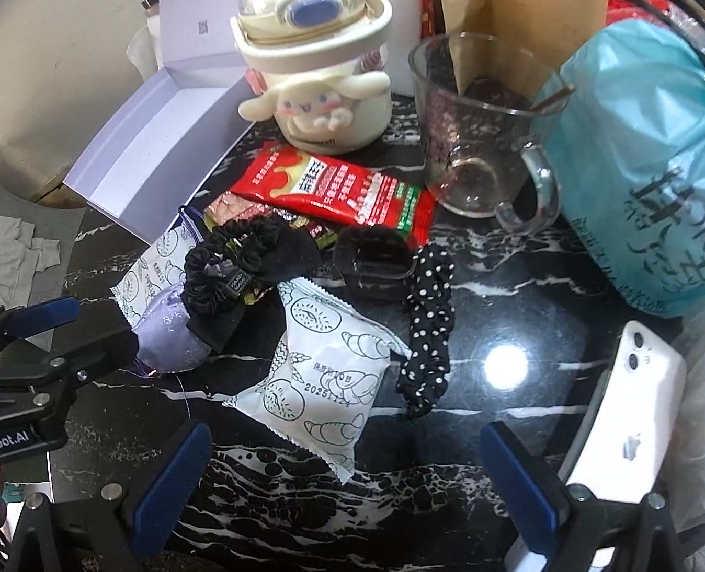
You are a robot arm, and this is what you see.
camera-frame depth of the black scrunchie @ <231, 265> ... 7.1 inches
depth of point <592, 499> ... 2.0 inches
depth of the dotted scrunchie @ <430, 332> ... 7.2 inches
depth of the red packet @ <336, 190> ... 8.5 inches
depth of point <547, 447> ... 6.3 inches
